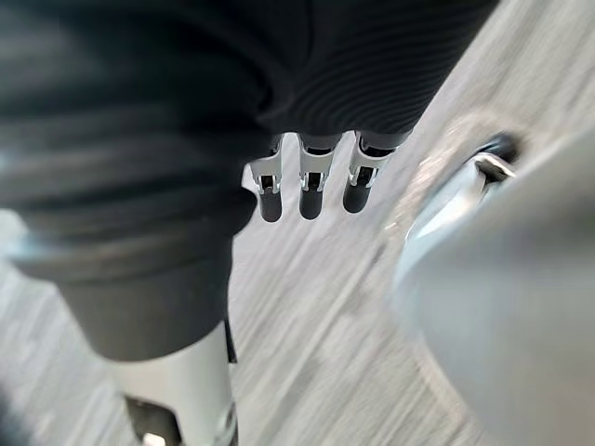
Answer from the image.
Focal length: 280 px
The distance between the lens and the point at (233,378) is 25.6 in.
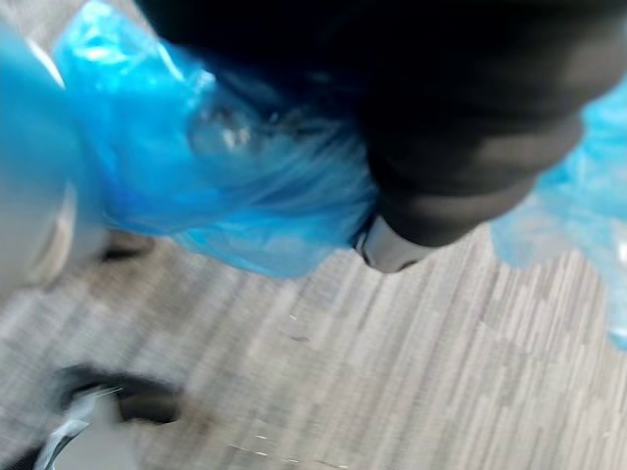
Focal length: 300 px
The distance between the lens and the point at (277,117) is 2.7 in.
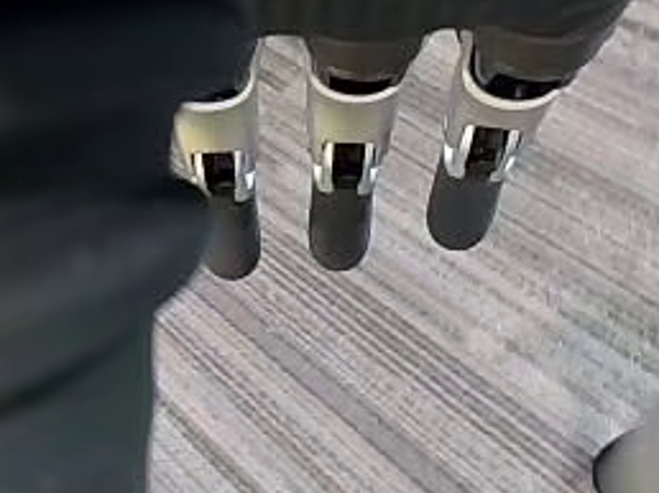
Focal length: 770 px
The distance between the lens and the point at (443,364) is 23.8 in.
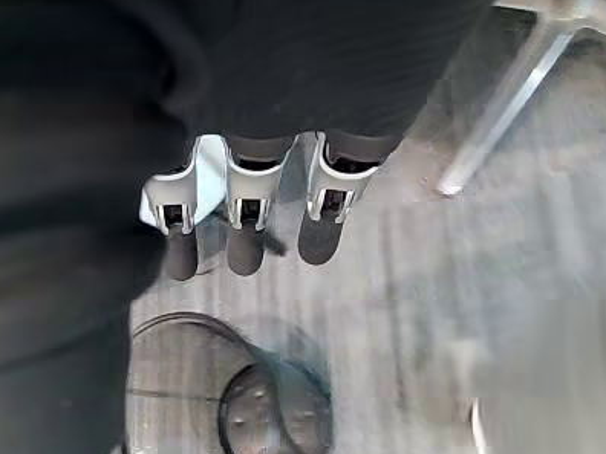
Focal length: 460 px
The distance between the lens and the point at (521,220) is 23.8 in.
